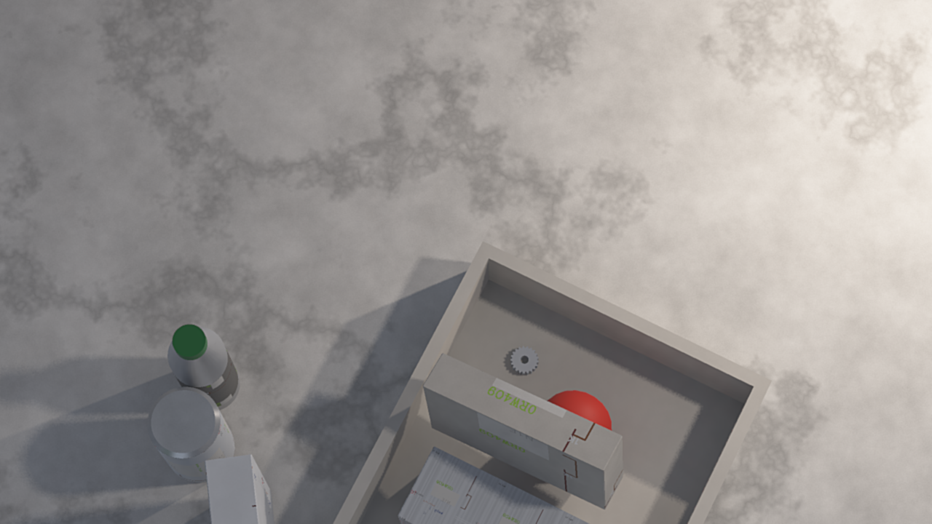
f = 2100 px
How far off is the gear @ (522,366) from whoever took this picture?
Approx. 2.01 m
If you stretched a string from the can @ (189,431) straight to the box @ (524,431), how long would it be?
Approx. 0.30 m
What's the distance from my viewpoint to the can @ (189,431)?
Approx. 1.88 m
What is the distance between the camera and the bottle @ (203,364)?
Approx. 1.88 m
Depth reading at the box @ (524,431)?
Approx. 1.84 m
